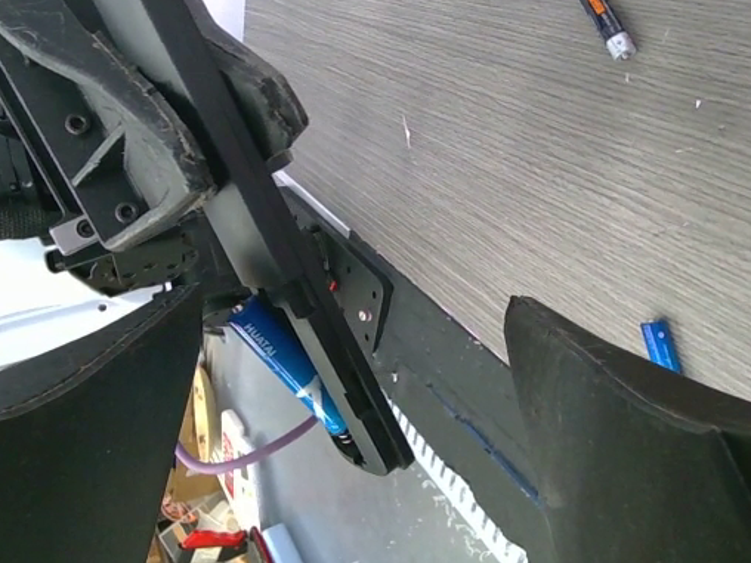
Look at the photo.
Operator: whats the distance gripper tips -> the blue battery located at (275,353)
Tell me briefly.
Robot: Something like 2.3 cm.
